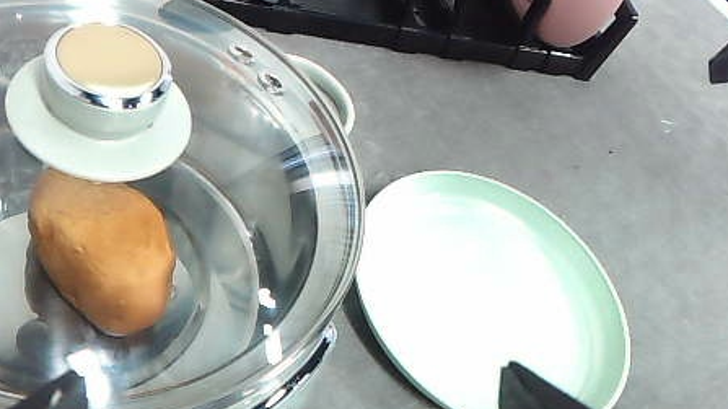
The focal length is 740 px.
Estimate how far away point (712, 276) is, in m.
0.63
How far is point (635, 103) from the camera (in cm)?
75.2
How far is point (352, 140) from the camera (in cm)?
58.7
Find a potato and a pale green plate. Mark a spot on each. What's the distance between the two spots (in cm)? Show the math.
Potato: pixel (100, 237), depth ≈ 33.9 cm
Pale green plate: pixel (473, 277), depth ≈ 54.1 cm
Difference across the image ≈ 22.0 cm
Depth difference = 54.1 - 33.9 = 20.2 cm
Straight-line distance = √(difference across the image² + depth difference²) = √(22.0² + 20.2²) = 29.9 cm
